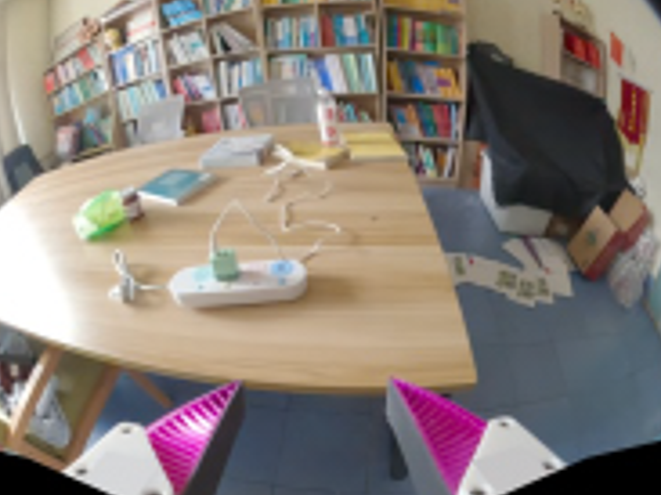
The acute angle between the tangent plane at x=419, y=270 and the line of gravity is 90°.
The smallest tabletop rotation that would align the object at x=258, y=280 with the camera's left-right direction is 6°.
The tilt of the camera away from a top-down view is 53°.
